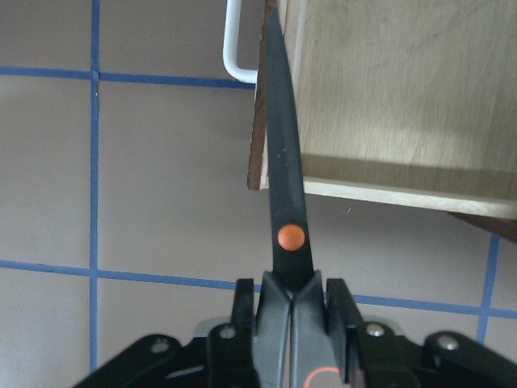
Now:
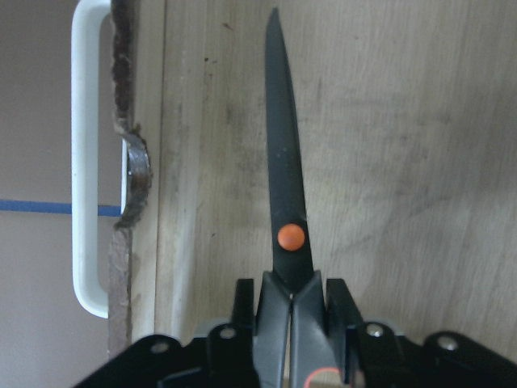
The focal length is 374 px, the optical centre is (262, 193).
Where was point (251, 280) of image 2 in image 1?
on the gripper
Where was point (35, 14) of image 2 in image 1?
out of view
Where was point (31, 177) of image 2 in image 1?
[160, 62]
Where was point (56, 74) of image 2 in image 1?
out of view
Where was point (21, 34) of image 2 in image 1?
out of view
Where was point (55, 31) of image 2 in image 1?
out of view
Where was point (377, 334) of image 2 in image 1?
on the gripper
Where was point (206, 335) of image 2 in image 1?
on the gripper
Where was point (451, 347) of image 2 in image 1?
on the gripper
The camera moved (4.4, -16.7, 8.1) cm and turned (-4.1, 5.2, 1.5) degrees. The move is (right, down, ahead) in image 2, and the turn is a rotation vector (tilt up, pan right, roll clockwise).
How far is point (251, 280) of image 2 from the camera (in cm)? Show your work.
Same point in image 1: it moves with the camera, so can't triangulate
Depth ≈ 15.5 cm
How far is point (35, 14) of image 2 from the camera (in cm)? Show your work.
Same point in image 1: out of view, so can't triangulate
Depth ≈ 31.4 cm
